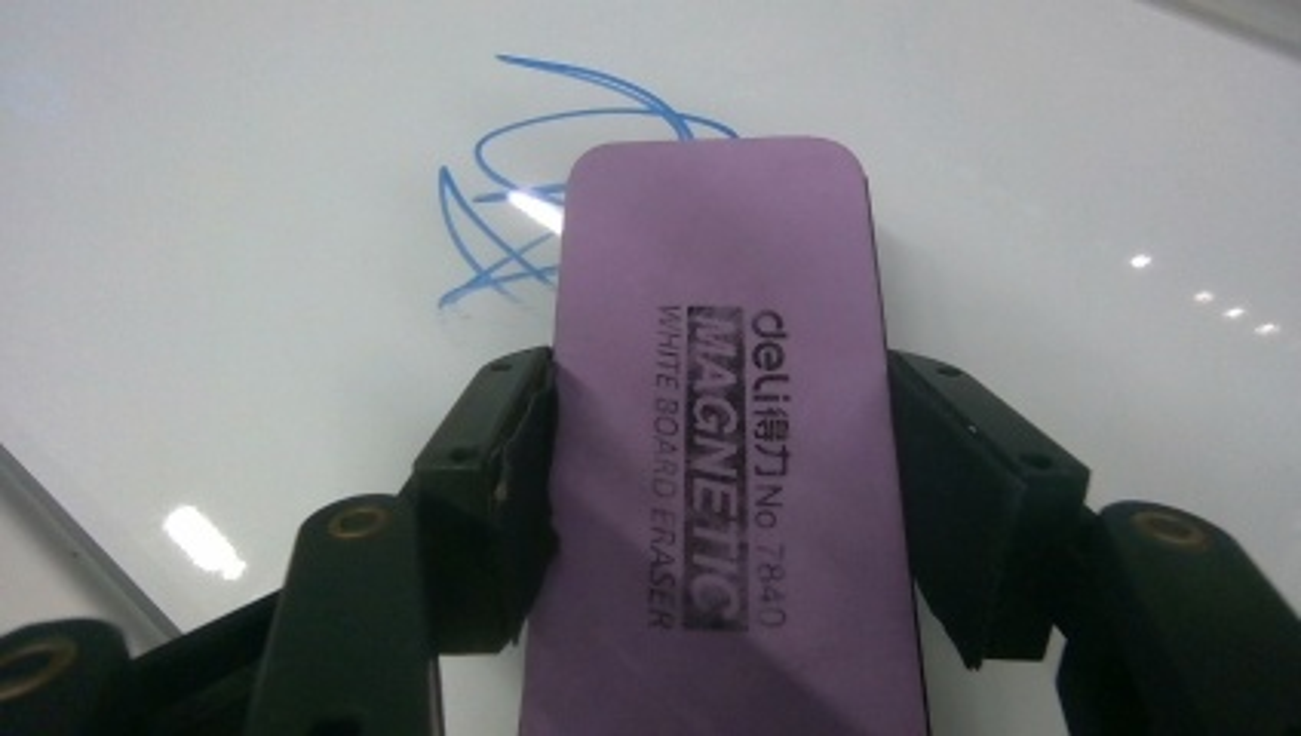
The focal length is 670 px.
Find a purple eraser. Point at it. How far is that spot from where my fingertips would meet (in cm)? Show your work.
Where the fingertips would meet: pixel (702, 406), depth ≈ 11.2 cm
Purple eraser: pixel (725, 621), depth ≈ 7.8 cm
Ahead = object depth - fingertip depth = 7.8 - 11.2 = -3.4 cm
Right of the fingertips ≈ 0.0 cm
Down from the fingertips ≈ 2.3 cm
Total distance = sqrt(ahead^2 + right^2 + down^2) = sqrt((-3.4)^2 + 0.0^2 + 2.3^2) = 4.1 cm
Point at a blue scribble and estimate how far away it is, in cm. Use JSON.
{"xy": [498, 262], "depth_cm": 14.1}
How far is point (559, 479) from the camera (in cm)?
8.5
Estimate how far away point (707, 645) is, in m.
0.077
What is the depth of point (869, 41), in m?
0.158
